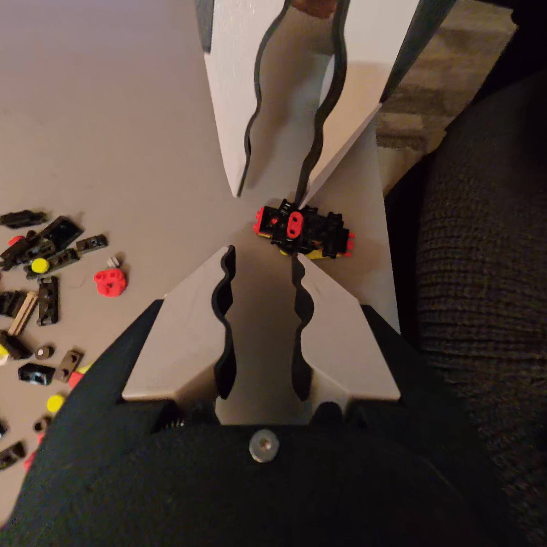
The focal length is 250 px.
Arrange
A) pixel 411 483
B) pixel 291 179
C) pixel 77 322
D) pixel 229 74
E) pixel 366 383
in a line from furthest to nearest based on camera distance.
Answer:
pixel 291 179
pixel 77 322
pixel 229 74
pixel 366 383
pixel 411 483

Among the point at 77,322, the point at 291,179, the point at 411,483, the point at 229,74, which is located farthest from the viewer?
the point at 291,179

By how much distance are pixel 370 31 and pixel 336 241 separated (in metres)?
0.093

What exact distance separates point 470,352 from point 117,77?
0.280m

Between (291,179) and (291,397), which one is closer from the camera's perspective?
(291,397)

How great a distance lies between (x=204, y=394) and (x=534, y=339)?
0.405 feet

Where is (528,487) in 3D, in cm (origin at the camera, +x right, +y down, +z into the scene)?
(10.1, 8.5, 10.0)

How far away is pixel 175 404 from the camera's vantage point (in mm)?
61

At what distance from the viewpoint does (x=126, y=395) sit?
0.202ft

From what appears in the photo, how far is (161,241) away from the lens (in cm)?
16.0

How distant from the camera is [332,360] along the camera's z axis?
0.237 feet

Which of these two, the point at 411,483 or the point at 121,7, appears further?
the point at 121,7

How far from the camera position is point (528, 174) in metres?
0.139

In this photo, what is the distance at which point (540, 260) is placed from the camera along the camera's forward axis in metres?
0.111

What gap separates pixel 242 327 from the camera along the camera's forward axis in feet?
0.502

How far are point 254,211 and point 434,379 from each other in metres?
0.137

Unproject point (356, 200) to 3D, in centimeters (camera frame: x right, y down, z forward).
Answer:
(5.9, -5.2, 18.0)

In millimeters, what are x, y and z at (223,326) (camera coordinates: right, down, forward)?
(-17, 18, 82)

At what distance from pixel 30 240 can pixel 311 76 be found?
0.230 meters

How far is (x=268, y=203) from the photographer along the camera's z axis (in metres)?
0.173

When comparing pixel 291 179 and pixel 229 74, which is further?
pixel 291 179

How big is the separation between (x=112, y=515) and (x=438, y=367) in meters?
0.126

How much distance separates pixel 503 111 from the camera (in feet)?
0.555
